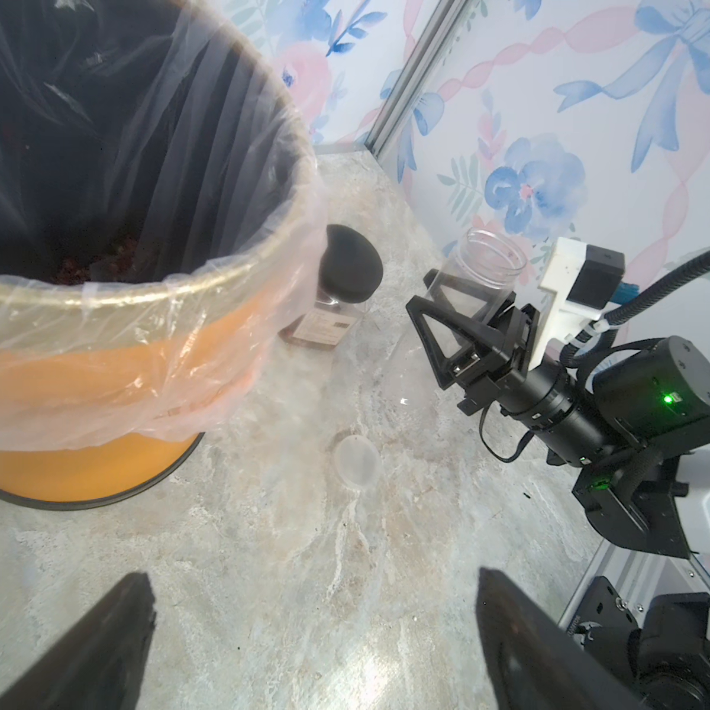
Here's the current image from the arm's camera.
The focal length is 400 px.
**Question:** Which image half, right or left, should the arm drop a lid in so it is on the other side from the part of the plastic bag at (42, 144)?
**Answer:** right

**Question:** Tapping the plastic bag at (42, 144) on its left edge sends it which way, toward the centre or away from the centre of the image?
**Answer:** toward the centre

